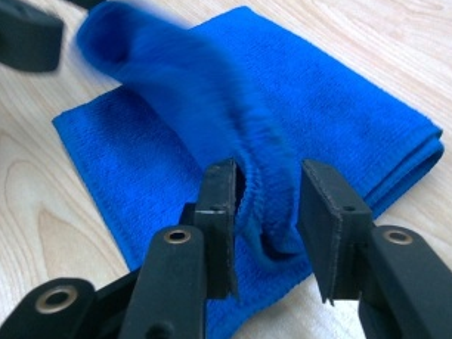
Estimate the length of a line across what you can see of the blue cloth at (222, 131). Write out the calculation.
True span ≈ 14.7 cm
Edge pixels: (119, 245), (305, 41)
Apparent span = √((305 − 119)² + (245 − 41)²) = 276 px
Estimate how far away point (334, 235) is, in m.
0.07
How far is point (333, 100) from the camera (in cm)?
15.8
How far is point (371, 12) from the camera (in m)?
0.23
